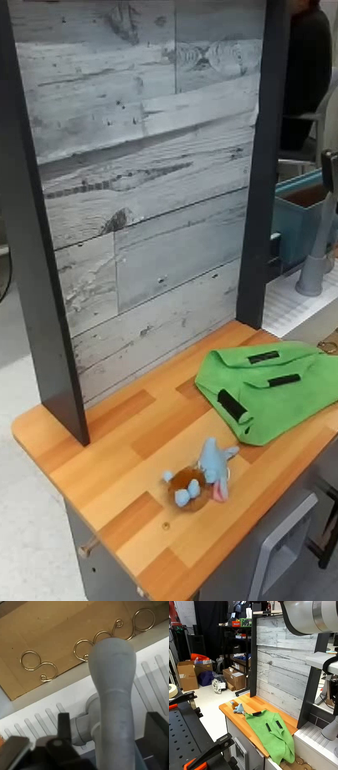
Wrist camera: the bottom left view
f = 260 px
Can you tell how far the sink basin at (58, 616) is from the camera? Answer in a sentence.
The distance from the camera to the sink basin at (58, 616) is 44.1cm.
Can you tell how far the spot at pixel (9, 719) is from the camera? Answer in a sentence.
The distance from the camera to the spot at pixel (9, 719) is 39.5cm.
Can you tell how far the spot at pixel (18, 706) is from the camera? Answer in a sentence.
The distance from the camera to the spot at pixel (18, 706) is 42.0cm.
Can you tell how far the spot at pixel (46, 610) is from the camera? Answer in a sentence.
The distance from the camera to the spot at pixel (46, 610) is 43.7cm.
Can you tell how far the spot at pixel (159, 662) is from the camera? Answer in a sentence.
The distance from the camera to the spot at pixel (159, 662) is 35.8cm.
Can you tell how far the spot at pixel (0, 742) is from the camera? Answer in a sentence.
The distance from the camera to the spot at pixel (0, 742) is 40.3cm.
